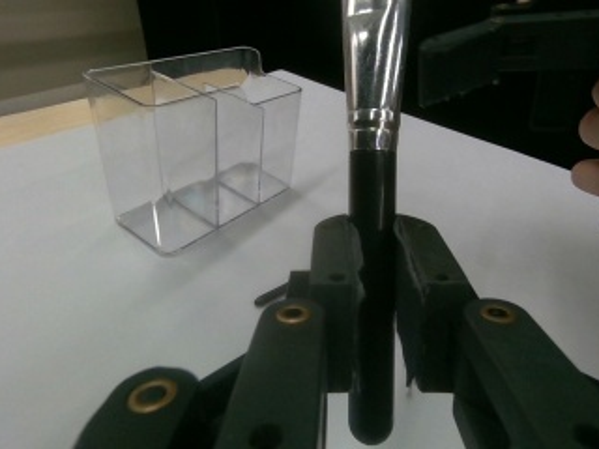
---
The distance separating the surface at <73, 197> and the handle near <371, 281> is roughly 28.0 centimetres.
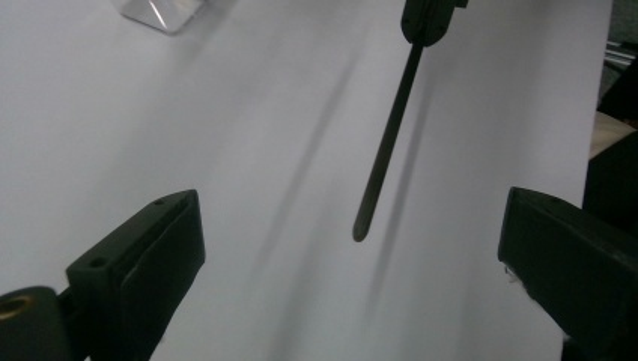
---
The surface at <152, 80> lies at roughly 23.4 centimetres from the camera.
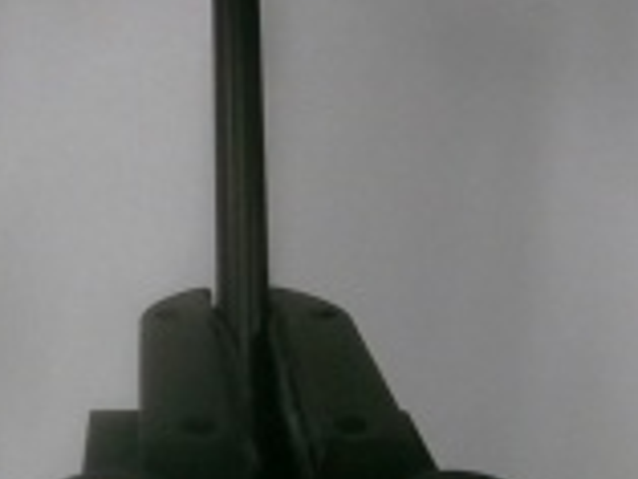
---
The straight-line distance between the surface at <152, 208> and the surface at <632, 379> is 10.2 centimetres.
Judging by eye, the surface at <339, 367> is 9.3 centimetres from the camera.
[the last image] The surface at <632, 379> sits 18.9 centimetres from the camera.
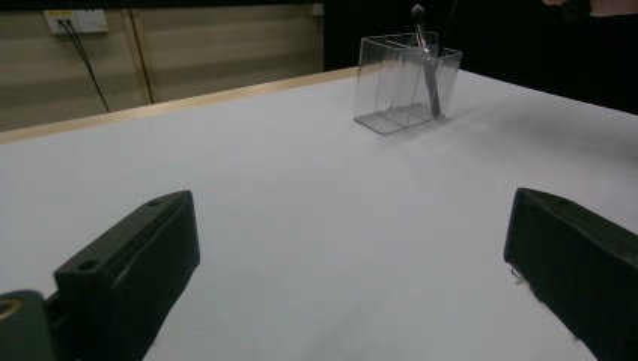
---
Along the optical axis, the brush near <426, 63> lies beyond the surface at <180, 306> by 18.2 centimetres.
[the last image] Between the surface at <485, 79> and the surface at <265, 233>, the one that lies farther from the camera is the surface at <485, 79>.
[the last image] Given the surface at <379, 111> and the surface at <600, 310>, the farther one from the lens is the surface at <379, 111>.
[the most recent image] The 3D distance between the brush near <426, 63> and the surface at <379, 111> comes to 7.4 centimetres.
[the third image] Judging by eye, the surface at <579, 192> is 20.1 centimetres from the camera.
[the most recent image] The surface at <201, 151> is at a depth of 34.1 centimetres.
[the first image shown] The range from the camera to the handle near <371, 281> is 8.9 centimetres.
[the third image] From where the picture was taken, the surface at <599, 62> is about 21.5 centimetres away.
